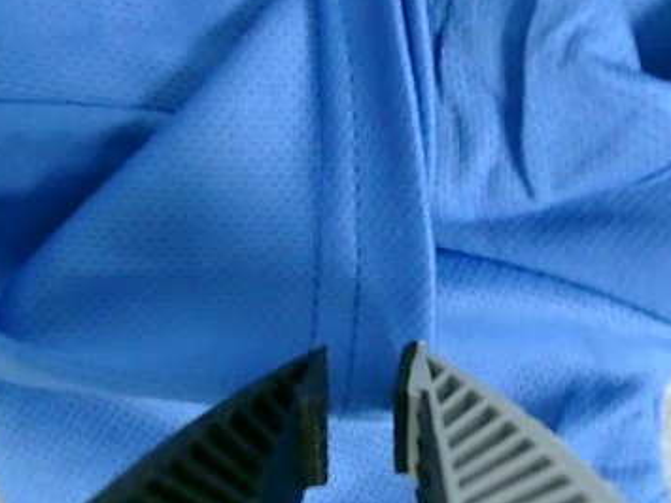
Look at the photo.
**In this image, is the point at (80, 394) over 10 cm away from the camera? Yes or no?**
yes

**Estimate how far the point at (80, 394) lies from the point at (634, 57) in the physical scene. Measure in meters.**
0.103 m

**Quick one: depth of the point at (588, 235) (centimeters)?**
13.6 cm

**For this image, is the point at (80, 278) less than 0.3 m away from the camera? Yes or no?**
yes

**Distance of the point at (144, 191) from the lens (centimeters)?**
13.4 cm

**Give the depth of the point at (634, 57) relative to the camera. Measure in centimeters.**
12.8 cm

